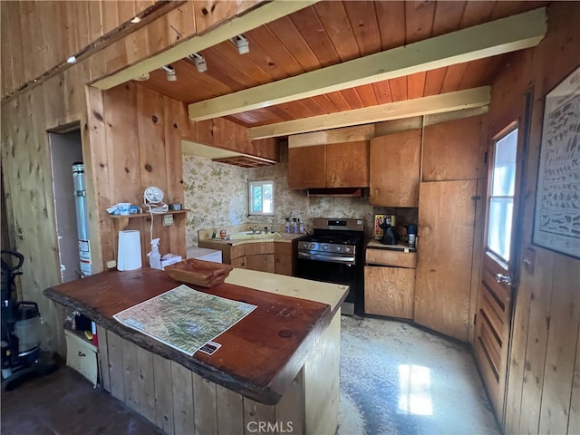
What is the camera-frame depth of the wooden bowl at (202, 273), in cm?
128.7
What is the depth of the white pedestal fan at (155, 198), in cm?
178.6
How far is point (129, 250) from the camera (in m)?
1.553
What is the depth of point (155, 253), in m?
1.723
